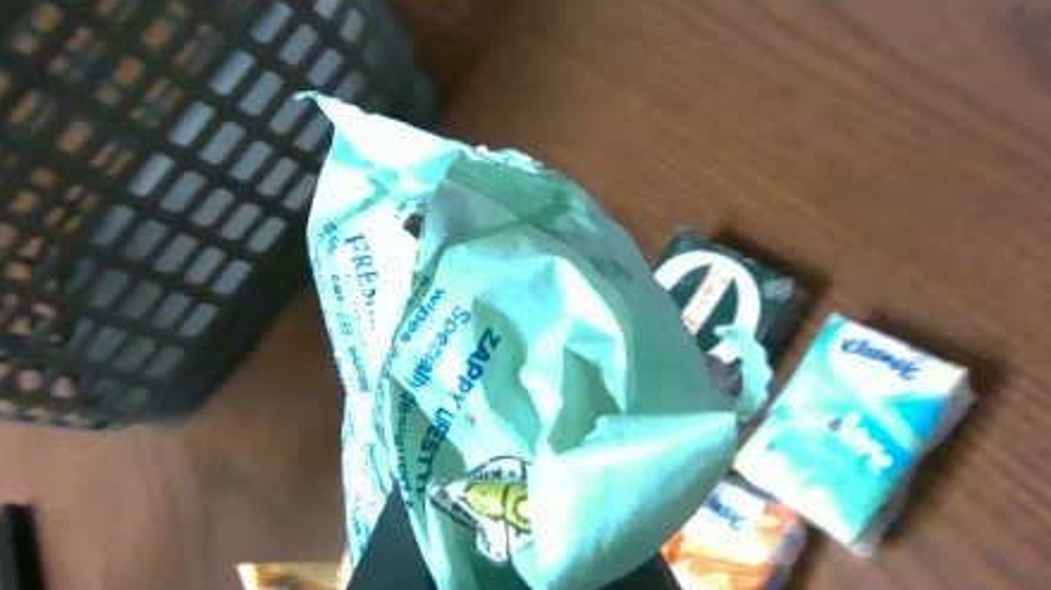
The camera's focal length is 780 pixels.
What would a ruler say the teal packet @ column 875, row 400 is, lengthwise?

About 72 mm

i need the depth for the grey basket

About 387 mm

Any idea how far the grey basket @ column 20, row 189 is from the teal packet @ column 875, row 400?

About 398 mm

